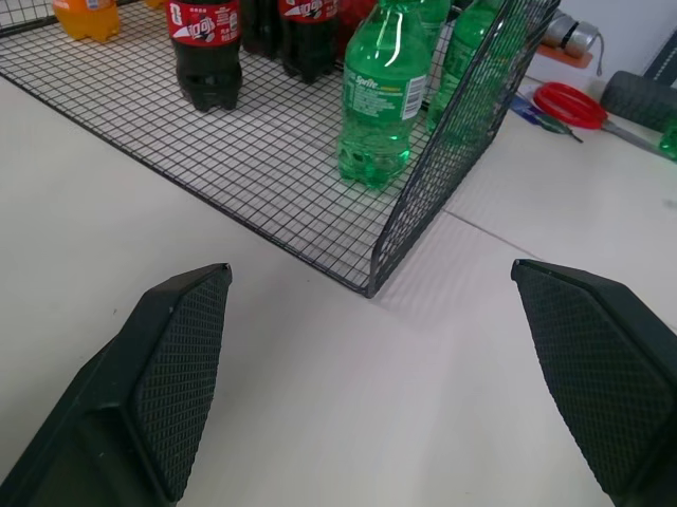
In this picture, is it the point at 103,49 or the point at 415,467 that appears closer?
the point at 415,467

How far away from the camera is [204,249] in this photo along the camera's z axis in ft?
0.94

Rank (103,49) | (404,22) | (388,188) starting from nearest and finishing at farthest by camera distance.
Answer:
(404,22), (388,188), (103,49)

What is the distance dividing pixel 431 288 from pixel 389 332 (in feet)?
0.16

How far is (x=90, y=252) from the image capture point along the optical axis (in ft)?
0.89

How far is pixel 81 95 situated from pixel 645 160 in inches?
23.19

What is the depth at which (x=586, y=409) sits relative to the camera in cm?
7.3

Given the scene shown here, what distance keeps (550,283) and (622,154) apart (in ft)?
1.58

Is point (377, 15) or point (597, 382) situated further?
point (377, 15)

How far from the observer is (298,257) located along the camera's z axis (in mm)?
292

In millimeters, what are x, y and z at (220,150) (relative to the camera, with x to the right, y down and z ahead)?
(-99, -91, 366)

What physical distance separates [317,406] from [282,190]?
7.11 inches

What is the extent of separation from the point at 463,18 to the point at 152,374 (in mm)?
376

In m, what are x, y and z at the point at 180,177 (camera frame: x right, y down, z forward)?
(-0.123, -0.061, 0.334)

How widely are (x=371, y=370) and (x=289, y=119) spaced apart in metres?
0.27

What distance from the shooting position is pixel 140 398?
0.06m

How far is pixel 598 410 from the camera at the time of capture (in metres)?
0.07

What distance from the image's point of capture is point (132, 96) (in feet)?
1.32

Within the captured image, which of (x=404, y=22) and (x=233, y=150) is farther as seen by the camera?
(x=233, y=150)

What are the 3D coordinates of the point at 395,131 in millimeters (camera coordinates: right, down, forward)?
(49, -98, 333)

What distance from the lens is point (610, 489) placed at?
0.07 m

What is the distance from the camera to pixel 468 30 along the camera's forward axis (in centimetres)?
34.0

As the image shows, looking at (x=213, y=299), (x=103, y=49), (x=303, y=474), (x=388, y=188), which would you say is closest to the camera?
(x=213, y=299)
